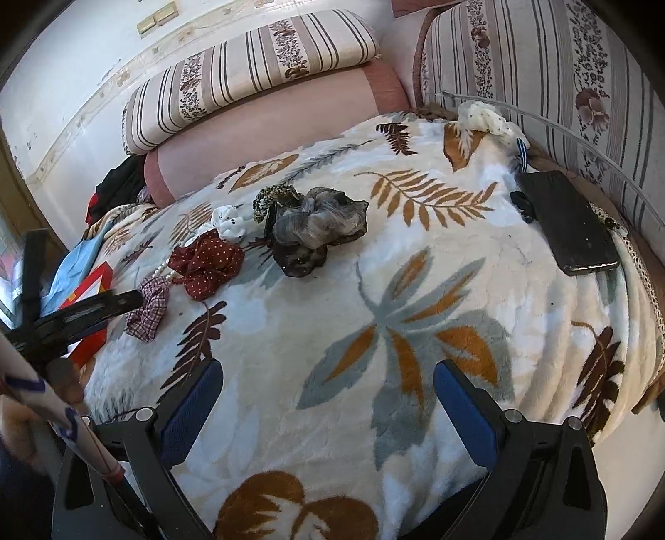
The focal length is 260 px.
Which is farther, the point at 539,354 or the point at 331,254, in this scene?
the point at 331,254

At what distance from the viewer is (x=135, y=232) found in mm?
533

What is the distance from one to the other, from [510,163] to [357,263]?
0.280 meters

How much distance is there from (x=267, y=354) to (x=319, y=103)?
24.37 inches

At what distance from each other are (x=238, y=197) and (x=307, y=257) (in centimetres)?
27.5

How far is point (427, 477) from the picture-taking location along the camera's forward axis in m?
0.106

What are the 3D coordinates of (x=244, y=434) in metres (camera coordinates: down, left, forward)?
(0.102, 0.058, 0.148)

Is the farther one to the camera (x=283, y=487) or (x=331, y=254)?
(x=331, y=254)

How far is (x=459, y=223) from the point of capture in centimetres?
22.3

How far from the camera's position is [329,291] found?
8.41 inches

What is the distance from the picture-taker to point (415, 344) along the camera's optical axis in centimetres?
15.7

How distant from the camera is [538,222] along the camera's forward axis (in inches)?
7.46

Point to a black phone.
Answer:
[570, 219]

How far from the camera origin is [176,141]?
0.540 meters

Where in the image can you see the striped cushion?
(540, 83)

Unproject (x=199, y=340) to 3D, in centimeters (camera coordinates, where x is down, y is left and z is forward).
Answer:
(5.2, 12.2, 21.7)

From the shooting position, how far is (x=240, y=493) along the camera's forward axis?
4.74 inches

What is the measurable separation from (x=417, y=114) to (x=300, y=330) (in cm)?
60.8

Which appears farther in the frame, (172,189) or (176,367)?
(172,189)
